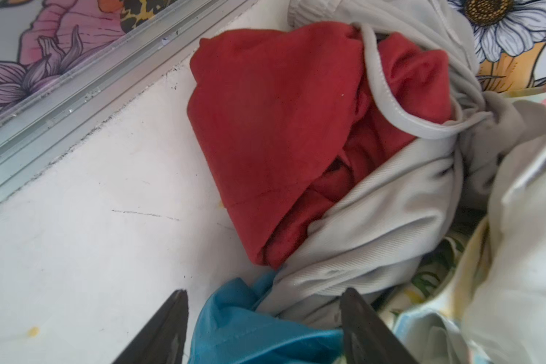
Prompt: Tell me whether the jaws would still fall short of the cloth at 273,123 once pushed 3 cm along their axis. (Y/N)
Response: Y

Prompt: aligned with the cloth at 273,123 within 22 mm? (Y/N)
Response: N

